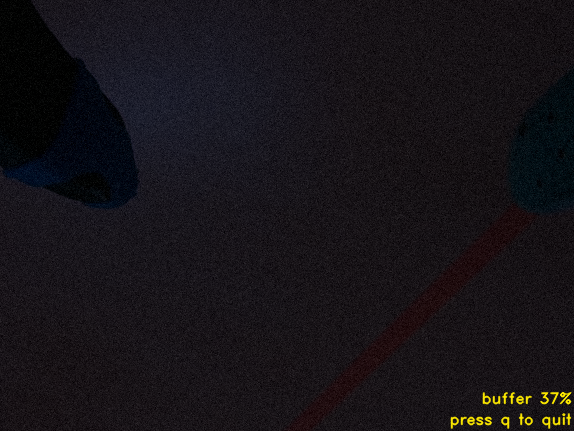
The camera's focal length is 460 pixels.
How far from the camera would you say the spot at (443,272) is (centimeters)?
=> Around 34.2 cm.
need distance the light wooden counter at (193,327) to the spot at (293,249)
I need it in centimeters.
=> Roughly 12.2 cm.
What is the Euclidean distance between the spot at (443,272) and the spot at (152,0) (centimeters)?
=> Estimated: 27.1 cm.
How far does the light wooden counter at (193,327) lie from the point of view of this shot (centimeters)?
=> Roughly 39.5 cm from the viewpoint.
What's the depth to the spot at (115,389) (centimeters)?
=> Approximately 44.5 cm.
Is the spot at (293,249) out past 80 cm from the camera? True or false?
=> false
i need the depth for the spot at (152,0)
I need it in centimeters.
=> Depth: 26.8 cm.
